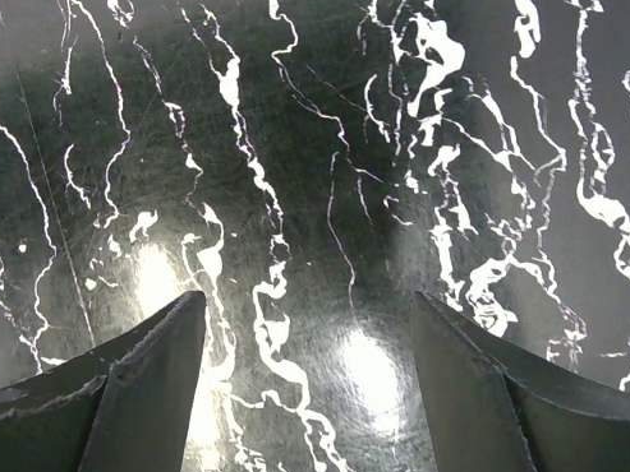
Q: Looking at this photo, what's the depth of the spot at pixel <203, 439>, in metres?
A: 0.331 m
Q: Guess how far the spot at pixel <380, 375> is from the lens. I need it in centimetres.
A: 32.3 cm
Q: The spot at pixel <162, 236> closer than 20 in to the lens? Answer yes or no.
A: yes
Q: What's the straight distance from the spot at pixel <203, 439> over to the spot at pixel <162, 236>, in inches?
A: 5.5 in
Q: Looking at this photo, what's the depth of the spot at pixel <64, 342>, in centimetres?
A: 32.4 cm
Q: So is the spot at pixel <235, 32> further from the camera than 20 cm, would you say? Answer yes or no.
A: yes
